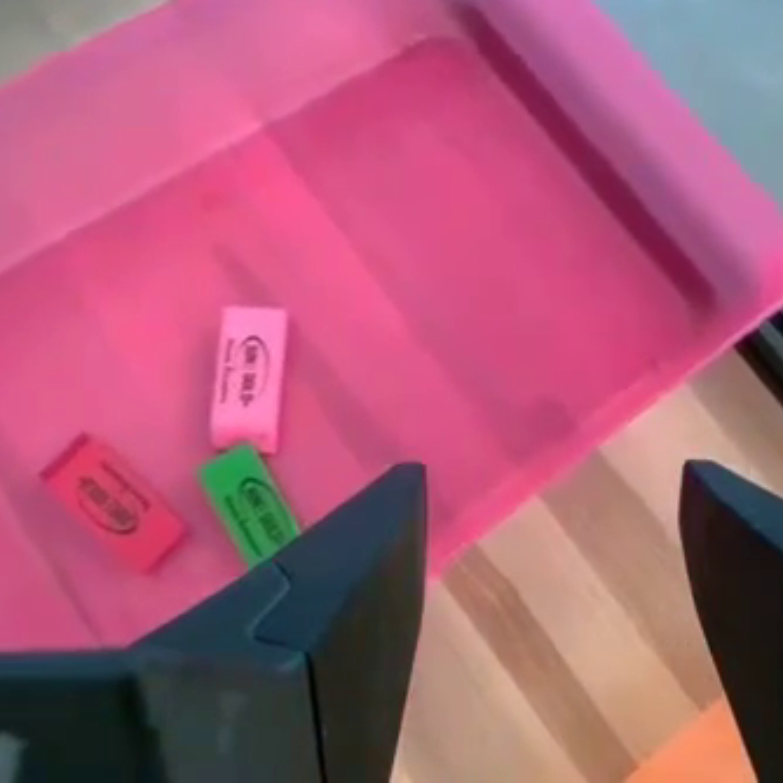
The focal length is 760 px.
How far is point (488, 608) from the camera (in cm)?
25.7
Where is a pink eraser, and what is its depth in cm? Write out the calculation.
Pixel: (252, 338)
Opposite edges: (243, 442), (255, 307)
Size in the image = sqrt((255 - 243)^2 + (442 - 307)^2) = 136 px
Real size: about 4.8 cm
Distance from the camera = focal length * real size / size in the image = 760 * 4.8 / 136 = 26.8 cm
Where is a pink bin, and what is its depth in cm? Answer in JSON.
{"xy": [376, 146], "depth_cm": 29.9}
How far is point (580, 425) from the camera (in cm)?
27.7
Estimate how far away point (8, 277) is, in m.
0.268
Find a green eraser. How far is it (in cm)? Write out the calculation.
Pixel: (240, 488)
Opposite edges: (220, 519), (275, 488)
Size in the image = sqrt((275 - 220)^2 + (519 - 488)^2) = 63 px
Real size: about 2.0 cm
Distance from the camera = focal length * real size / size in the image = 760 * 2.0 / 63 = 24.1 cm
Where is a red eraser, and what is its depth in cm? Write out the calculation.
Pixel: (94, 486)
Opposite edges: (63, 452), (166, 555)
Size in the image = sqrt((166 - 63)^2 + (555 - 452)^2) = 146 px
Real size: about 4.9 cm
Distance from the camera = focal length * real size / size in the image = 760 * 4.9 / 146 = 25.5 cm
